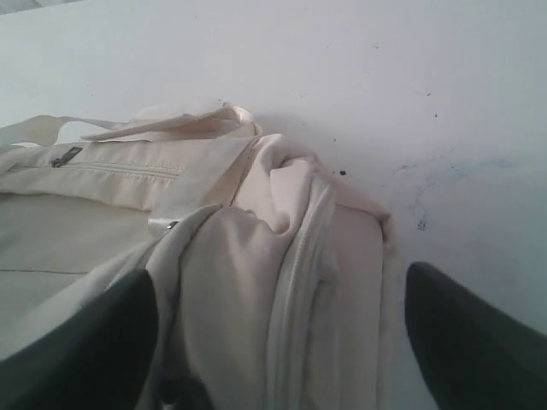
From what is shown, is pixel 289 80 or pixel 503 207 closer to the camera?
pixel 503 207

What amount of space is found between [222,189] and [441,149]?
7.61 inches

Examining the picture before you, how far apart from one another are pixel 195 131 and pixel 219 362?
0.890 ft

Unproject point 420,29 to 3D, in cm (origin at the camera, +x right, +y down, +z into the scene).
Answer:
(14.6, -15.6, 41.7)

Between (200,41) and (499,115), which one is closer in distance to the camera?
(499,115)

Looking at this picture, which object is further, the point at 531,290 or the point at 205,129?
the point at 205,129

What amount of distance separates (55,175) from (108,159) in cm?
5.5

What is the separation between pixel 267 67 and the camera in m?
0.47

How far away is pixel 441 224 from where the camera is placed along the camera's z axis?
33.2 cm

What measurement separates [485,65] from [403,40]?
3.22 inches

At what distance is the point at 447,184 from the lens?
343 mm

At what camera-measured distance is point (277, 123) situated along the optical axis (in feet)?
1.42

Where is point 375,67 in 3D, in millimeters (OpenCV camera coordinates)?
(102, -120, 418)

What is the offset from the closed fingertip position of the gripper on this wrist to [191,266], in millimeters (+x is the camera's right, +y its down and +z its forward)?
(-38, 2, 71)

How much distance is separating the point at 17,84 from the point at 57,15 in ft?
0.45

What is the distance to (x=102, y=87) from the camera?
0.57 meters

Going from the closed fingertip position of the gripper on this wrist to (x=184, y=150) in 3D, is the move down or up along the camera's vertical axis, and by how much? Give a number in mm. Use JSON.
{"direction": "up", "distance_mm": 66}

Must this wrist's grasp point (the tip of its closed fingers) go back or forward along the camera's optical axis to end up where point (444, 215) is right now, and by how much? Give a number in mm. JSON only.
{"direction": "forward", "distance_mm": 214}

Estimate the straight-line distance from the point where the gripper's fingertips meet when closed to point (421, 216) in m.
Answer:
0.25

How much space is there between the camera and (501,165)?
1.095 feet

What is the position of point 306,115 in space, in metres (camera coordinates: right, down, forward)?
(0.034, -0.073, 0.424)

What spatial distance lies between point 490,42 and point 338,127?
15.3 cm

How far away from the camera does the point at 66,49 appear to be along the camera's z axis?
2.108 feet

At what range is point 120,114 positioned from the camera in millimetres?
532

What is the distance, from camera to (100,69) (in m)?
0.59
